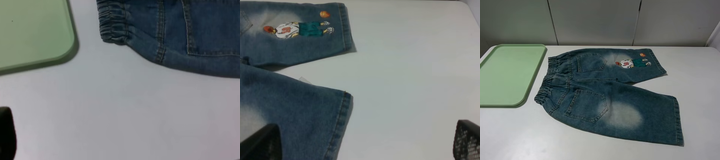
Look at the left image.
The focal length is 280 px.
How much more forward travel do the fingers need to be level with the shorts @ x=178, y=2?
Around 35.8 cm

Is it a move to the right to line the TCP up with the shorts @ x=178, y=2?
Yes

